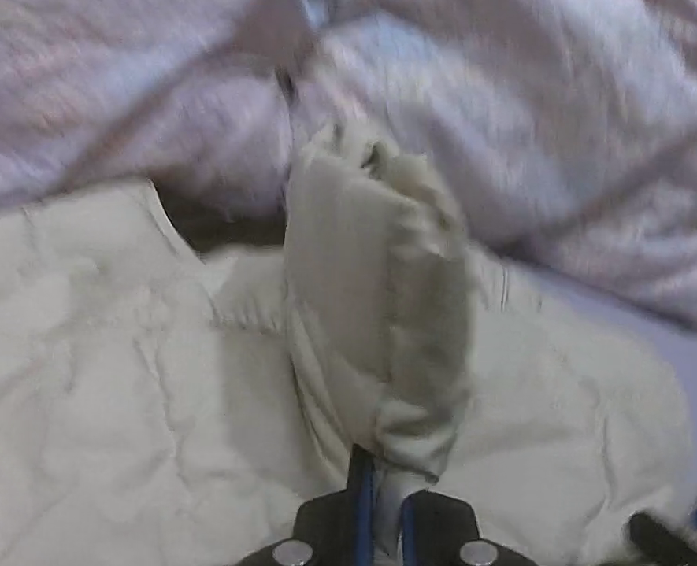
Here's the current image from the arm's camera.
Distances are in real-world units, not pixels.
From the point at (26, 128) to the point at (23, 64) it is 0.047 m.
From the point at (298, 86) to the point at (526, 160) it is 0.193 m.
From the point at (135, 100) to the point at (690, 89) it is 0.462 m.
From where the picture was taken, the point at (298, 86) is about 0.362 m away.
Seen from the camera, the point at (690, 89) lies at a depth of 0.341 m.
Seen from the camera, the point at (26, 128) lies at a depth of 0.278 m.
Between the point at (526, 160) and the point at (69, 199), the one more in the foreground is the point at (69, 199).
